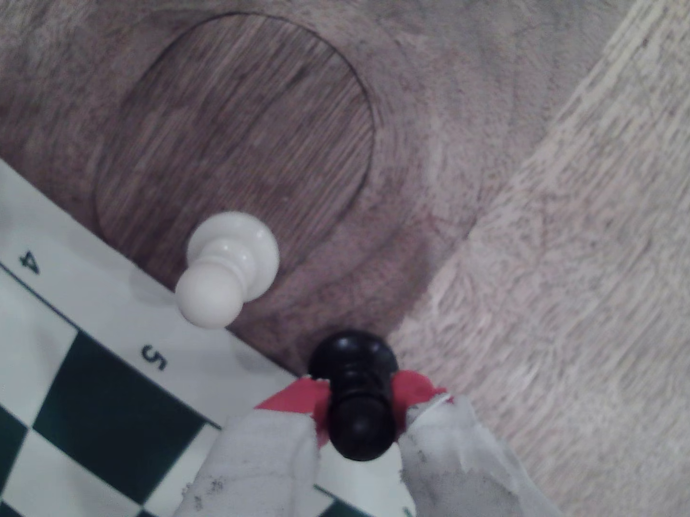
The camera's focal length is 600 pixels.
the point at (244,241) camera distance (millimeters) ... 114
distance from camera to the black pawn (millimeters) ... 107
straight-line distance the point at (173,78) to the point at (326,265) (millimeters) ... 51
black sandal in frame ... no
